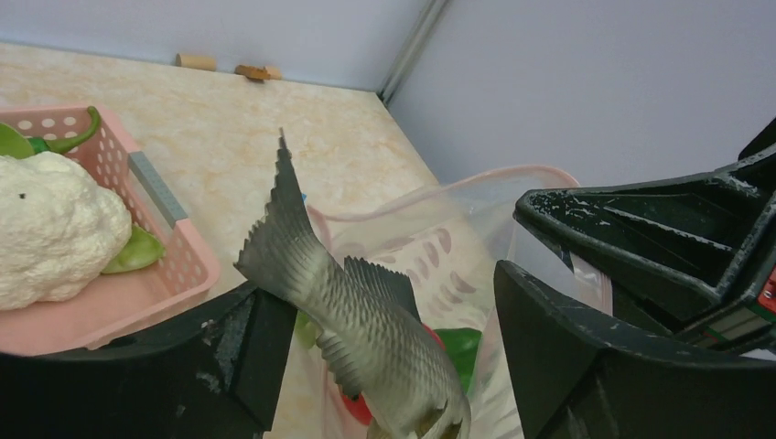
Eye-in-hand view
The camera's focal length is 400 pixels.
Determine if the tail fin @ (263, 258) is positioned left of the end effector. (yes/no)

yes

